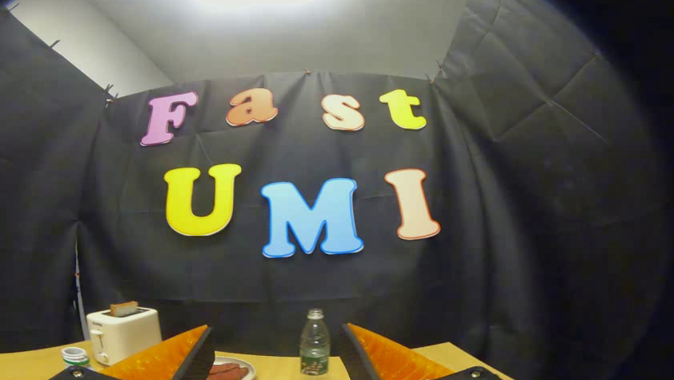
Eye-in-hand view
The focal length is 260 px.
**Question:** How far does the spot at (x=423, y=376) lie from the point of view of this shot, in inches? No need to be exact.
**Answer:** It's about 3 in away.

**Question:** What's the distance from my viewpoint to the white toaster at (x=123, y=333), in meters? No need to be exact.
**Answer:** Roughly 0.34 m.

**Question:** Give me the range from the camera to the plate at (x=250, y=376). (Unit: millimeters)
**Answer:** It's about 406 mm away.

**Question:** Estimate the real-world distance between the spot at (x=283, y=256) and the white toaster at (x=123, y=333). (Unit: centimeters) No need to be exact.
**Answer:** Just about 56 cm.

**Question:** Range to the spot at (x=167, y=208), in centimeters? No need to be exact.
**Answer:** Somewhere near 82 cm.

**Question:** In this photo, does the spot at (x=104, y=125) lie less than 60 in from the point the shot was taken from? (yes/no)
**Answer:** Yes

